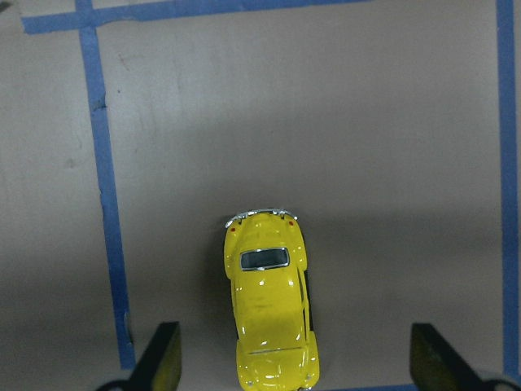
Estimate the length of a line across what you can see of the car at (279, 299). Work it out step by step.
Actual size ≈ 4.1 cm
Endpoints: (232, 305), (309, 296)
Apparent size = √((309 - 232)² + (305 - 296)²) = 78 px
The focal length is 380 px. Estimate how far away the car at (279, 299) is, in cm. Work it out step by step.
Depth = focal length × actual size / apparent size = 380 × 4.1 / 78 = 20.0 cm
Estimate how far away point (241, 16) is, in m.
0.214
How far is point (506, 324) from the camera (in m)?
0.227
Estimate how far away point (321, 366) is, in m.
0.234
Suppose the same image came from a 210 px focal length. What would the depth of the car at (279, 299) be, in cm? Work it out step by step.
Depth = focal length × actual size / apparent size = 210 × 4.1 / 78 = 11.0 cm
